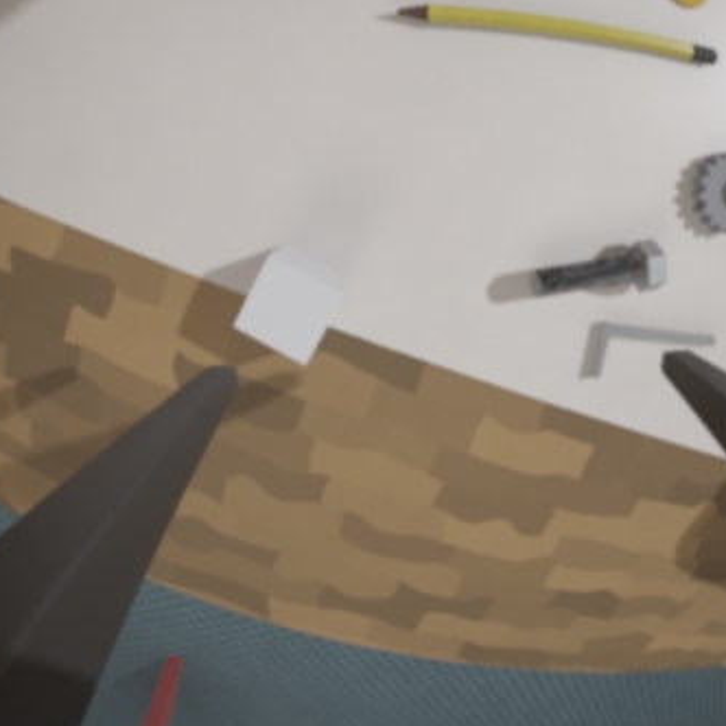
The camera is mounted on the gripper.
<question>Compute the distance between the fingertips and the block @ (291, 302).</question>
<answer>75 mm</answer>
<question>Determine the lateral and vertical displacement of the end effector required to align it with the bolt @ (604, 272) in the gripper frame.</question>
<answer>Right by 66 mm, then up by 2 mm</answer>
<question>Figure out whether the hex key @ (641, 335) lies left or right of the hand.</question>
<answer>Right</answer>
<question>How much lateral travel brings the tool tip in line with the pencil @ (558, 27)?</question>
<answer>Right by 47 mm</answer>
